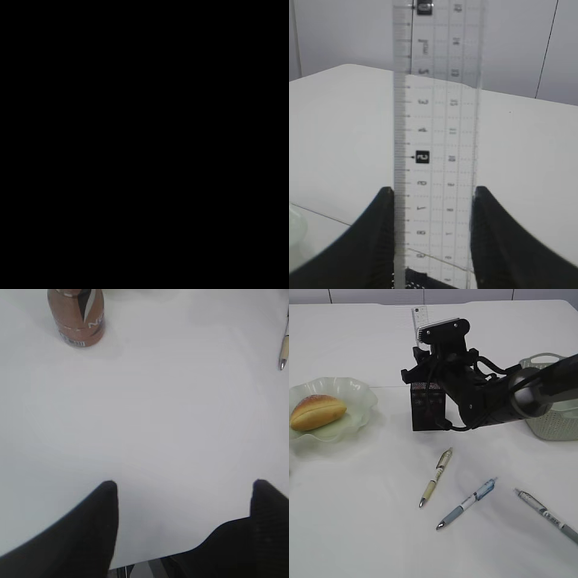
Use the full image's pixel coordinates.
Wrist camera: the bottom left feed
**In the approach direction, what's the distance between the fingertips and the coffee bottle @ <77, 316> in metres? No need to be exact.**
0.22 m.

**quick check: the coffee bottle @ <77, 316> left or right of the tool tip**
Left.

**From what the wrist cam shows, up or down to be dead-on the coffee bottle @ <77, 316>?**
Up.

